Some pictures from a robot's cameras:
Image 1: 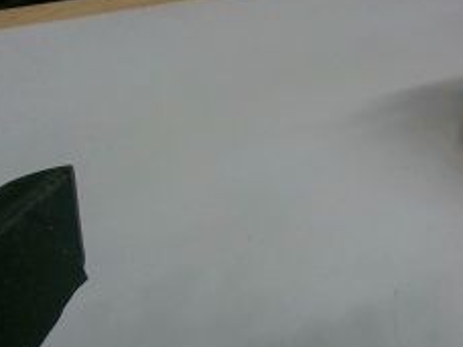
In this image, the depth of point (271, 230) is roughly 20.2cm.
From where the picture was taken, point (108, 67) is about 31.5cm away.
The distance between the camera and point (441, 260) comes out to 18.5cm.
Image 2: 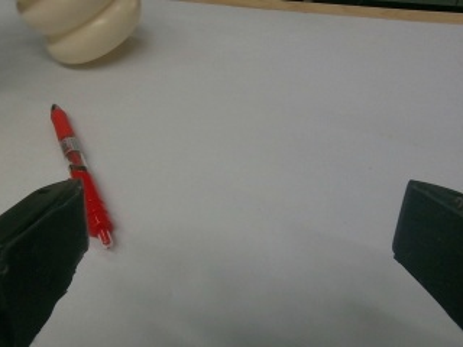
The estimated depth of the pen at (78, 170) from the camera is 18.2cm.
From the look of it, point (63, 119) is 22.0cm from the camera.
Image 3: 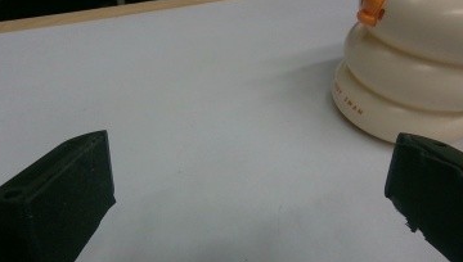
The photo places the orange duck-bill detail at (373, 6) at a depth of 16.7cm.
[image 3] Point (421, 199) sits 7.3cm from the camera.
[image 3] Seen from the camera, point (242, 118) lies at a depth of 21.9cm.
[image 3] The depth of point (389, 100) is 18.6cm.
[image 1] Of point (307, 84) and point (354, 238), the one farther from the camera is point (307, 84).
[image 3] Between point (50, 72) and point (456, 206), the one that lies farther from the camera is point (50, 72).
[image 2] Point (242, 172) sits 19.2cm from the camera.
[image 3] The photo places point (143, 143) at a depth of 19.6cm.
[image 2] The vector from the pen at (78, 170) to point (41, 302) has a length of 13.3cm.
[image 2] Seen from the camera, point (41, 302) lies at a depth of 6.3cm.
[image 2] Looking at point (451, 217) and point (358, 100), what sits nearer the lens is point (451, 217).
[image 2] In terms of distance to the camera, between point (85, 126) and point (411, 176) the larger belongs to point (85, 126).
